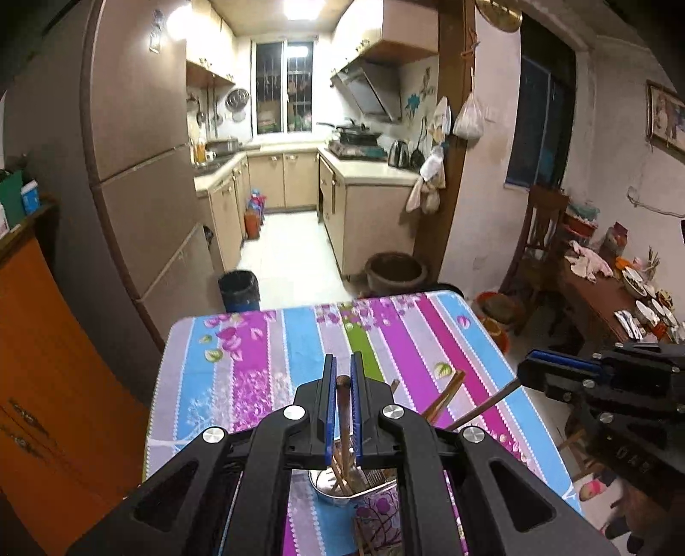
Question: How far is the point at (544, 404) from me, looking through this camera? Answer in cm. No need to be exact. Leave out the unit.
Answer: 112

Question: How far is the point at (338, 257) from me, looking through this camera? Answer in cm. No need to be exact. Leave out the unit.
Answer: 205

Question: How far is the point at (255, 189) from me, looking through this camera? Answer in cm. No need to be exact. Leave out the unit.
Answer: 274

